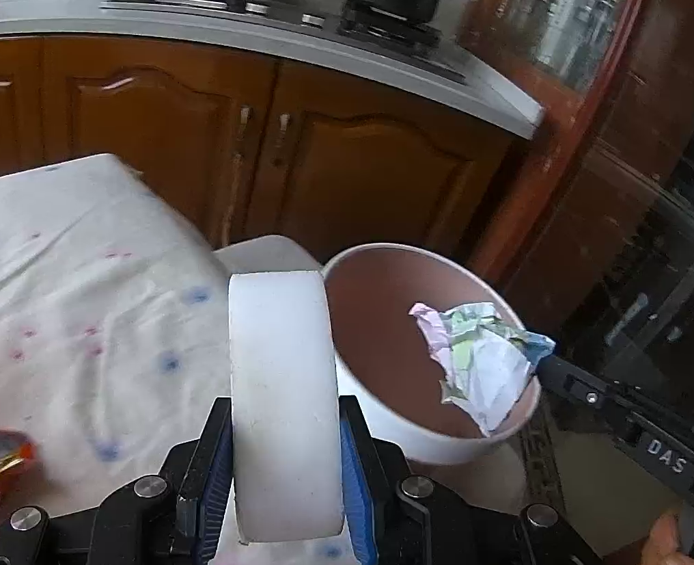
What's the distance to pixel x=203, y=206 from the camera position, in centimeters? About 80.4cm from the camera.
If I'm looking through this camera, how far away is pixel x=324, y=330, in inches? That's 4.6in.
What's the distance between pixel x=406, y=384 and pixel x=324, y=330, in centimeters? My estimate is 37.3cm.
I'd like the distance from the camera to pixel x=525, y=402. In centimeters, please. It's 30.5cm away.
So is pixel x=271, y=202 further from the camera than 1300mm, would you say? No
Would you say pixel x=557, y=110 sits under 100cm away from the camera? Yes
